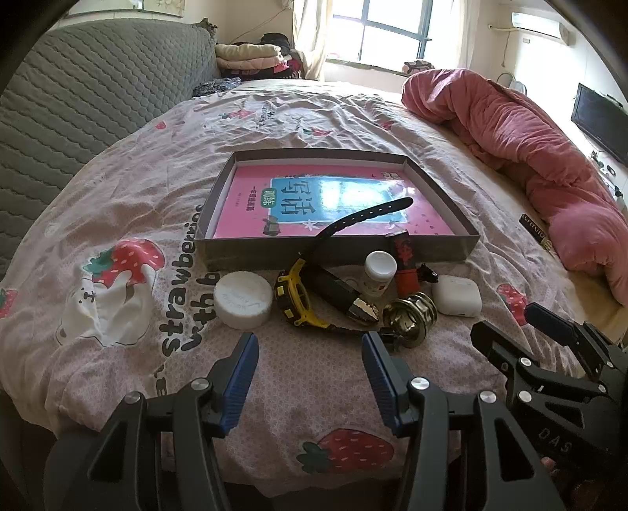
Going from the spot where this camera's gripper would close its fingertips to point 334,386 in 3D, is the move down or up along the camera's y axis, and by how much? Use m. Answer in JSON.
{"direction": "down", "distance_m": 0.045}

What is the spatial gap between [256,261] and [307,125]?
1.533 ft

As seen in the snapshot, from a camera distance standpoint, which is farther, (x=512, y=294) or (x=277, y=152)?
(x=277, y=152)

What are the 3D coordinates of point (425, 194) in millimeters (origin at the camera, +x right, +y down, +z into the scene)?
(174, -125, 327)

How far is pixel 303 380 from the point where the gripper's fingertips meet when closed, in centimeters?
5.2

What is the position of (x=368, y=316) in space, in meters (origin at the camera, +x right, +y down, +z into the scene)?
(0.046, 0.033, 0.191)

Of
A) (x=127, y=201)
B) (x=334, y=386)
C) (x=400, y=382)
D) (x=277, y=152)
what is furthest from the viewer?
(x=277, y=152)

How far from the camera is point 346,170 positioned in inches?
14.33

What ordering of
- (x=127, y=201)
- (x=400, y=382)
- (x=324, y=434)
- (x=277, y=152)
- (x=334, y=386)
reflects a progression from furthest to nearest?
(x=277, y=152) → (x=127, y=201) → (x=334, y=386) → (x=324, y=434) → (x=400, y=382)

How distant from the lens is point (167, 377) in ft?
0.47

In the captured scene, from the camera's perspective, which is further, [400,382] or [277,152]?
[277,152]

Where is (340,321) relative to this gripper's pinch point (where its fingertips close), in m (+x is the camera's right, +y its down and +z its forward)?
(0.024, 0.004, 0.069)

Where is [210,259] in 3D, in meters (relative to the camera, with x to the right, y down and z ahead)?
(-0.094, -0.015, 0.211)

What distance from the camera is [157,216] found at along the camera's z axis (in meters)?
0.27

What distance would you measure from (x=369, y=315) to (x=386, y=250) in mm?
66

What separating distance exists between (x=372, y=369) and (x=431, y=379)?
10.1 centimetres

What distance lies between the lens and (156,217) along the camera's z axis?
0.27m

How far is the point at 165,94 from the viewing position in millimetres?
698

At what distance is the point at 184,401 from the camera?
0.212 ft

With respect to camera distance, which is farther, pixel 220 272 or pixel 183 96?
pixel 183 96

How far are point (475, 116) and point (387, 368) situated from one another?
91.7 centimetres

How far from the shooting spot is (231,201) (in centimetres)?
28.4

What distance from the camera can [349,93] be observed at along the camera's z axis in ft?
2.91

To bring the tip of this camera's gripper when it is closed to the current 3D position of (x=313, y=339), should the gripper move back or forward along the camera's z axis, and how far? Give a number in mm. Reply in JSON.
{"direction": "forward", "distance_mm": 54}

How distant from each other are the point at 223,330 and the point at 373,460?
0.507ft

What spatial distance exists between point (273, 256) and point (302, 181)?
16.7cm

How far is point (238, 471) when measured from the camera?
0.399 feet
